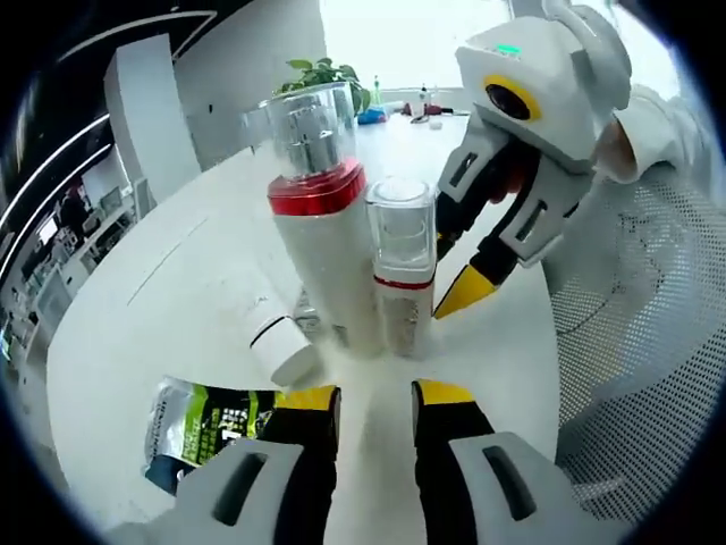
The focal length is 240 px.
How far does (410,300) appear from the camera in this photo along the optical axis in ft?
0.384

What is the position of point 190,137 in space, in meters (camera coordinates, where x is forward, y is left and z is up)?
(1.843, 2.031, 1.545)

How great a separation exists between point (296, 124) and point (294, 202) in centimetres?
3.1

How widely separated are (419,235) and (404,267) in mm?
17

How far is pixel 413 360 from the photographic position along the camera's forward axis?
165mm

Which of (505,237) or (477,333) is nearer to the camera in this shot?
(505,237)

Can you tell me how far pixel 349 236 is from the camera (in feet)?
0.331

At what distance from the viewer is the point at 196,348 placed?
189 millimetres

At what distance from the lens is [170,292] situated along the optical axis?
0.259 m

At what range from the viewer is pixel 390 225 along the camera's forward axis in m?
0.096

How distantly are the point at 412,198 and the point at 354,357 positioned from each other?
12.6cm

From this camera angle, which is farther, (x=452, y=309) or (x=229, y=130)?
(x=229, y=130)

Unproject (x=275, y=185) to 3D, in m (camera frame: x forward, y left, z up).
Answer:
(0.092, 0.039, 0.037)

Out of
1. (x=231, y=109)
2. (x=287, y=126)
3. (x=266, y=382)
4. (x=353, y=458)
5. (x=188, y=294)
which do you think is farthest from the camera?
(x=231, y=109)

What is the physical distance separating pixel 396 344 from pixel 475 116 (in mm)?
158

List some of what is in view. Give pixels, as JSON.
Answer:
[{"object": "white sleeve", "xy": [664, 119]}]

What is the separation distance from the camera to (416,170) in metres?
0.424

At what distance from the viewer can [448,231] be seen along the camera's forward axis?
15.0 cm
